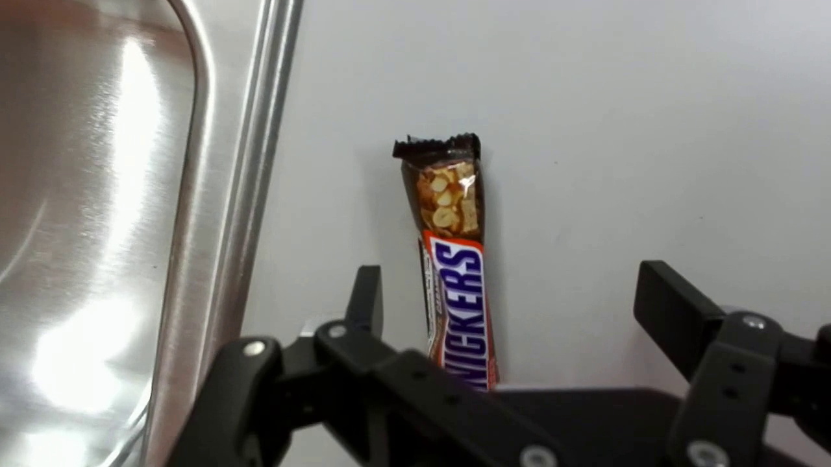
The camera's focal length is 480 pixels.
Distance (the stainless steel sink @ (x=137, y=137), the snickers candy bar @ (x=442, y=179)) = 13.2 cm
